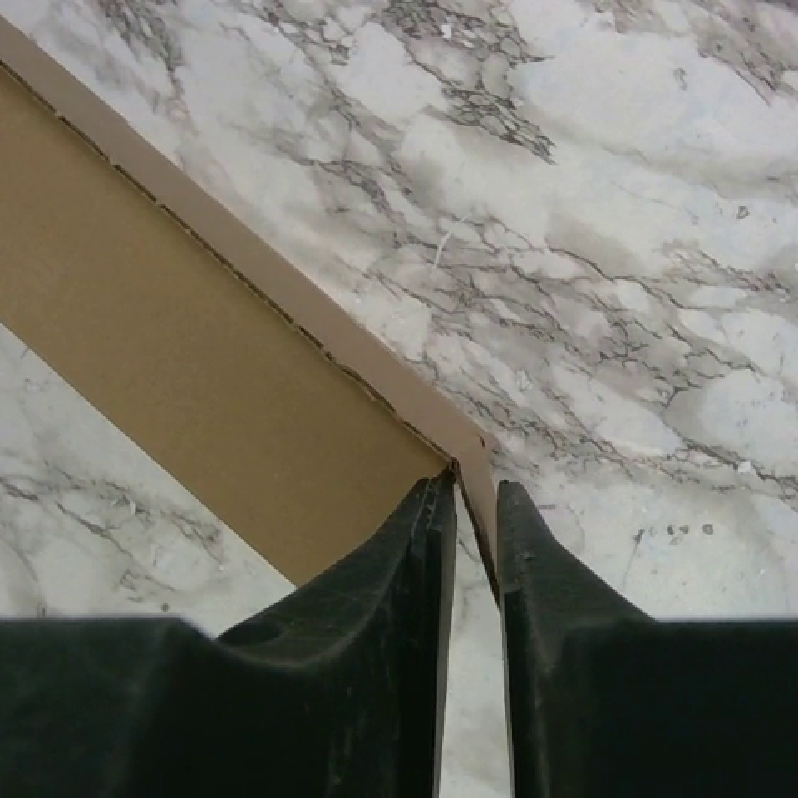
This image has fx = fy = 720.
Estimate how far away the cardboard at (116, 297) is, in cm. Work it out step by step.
Real size: about 6.0 cm
Opposite edges: (55, 368), (205, 195)
Size in the image = sqrt((205 - 55)^2 + (368 - 195)^2) = 229 px
Depth = focal length * real size / size in the image = 720 * 6.0 / 229 = 18.9 cm
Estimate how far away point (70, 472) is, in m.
0.370
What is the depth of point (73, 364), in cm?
18.6
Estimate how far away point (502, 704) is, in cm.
36.3
